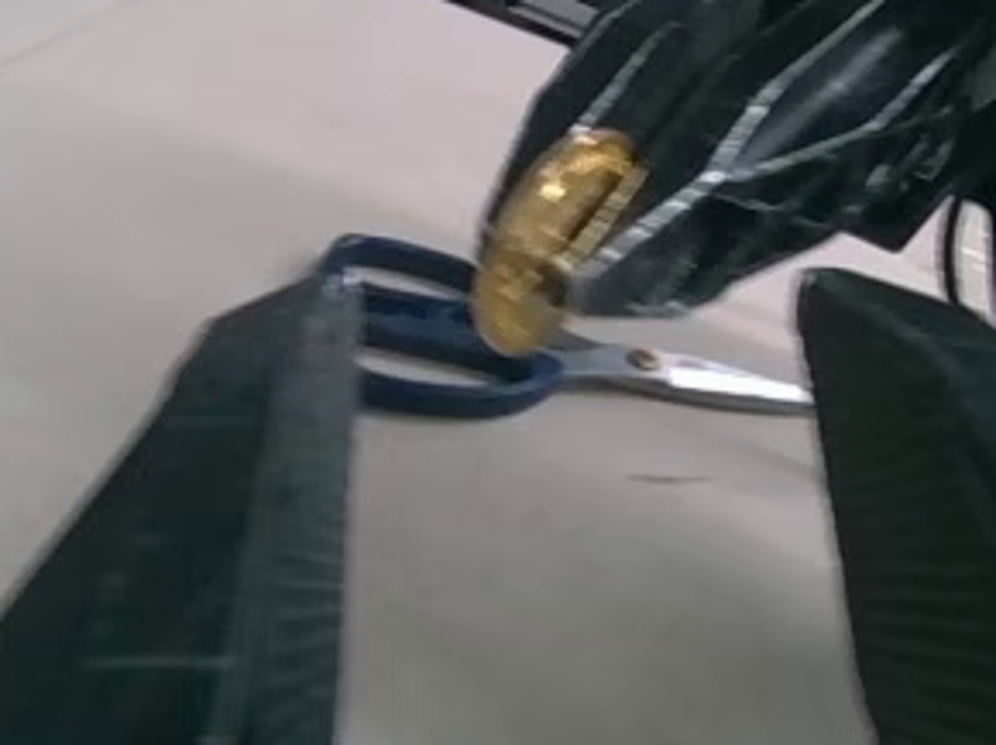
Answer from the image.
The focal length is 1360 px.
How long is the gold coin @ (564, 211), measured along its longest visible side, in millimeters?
Roughly 23 millimeters.
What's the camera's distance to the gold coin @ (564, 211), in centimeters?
Roughly 12.1 centimeters.
